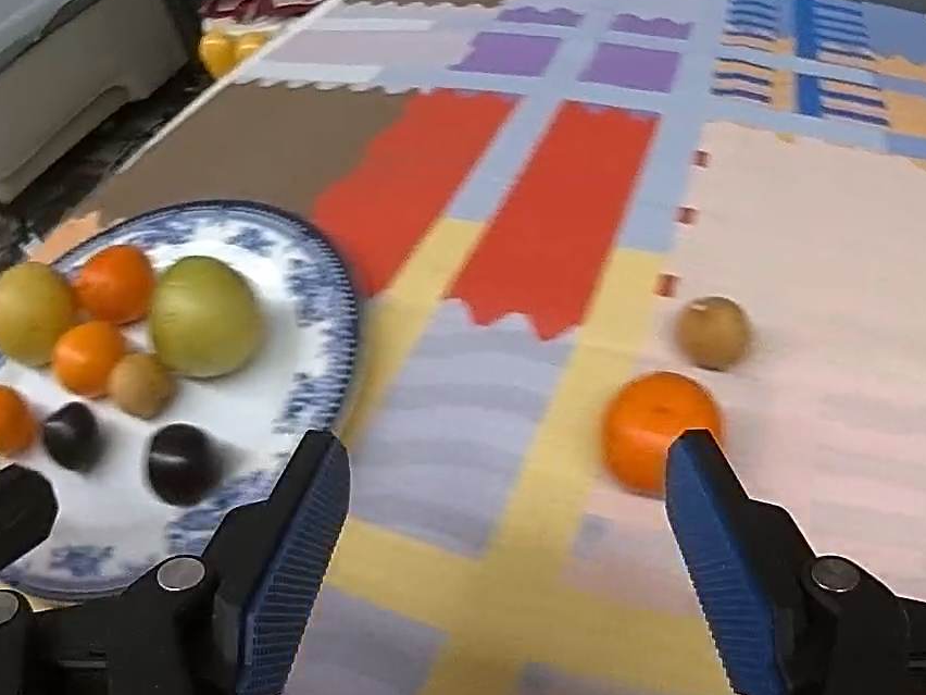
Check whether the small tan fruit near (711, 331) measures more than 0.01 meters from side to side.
Yes
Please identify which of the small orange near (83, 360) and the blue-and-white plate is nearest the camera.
Pretty sure it's the blue-and-white plate.
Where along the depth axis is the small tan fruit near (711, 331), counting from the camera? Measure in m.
About 0.229 meters.
